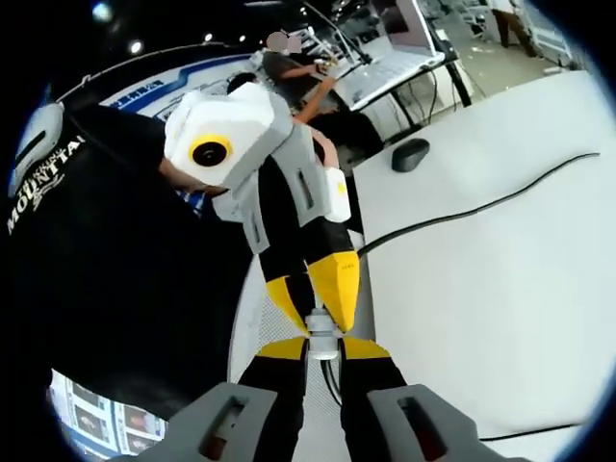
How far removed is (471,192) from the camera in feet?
0.817

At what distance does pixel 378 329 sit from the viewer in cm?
25.9

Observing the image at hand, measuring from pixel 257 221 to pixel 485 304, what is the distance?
0.865 ft

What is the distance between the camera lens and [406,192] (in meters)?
0.344

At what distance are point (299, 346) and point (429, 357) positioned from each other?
0.651ft

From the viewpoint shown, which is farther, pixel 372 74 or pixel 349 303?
pixel 372 74

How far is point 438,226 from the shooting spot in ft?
0.890

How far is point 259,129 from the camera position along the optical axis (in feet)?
0.308

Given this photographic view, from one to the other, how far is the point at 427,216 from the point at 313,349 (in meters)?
0.277

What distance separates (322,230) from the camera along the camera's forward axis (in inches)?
4.11

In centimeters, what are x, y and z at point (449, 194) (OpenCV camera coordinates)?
(21.7, -7.2, 27.9)

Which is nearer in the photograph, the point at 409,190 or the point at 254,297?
the point at 254,297

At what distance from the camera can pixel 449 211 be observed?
0.267m

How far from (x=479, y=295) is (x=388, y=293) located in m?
0.135

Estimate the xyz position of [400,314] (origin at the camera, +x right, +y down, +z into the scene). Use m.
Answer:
(0.115, 0.103, 0.249)

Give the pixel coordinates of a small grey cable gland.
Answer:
(322, 328)

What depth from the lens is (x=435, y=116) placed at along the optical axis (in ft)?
4.612
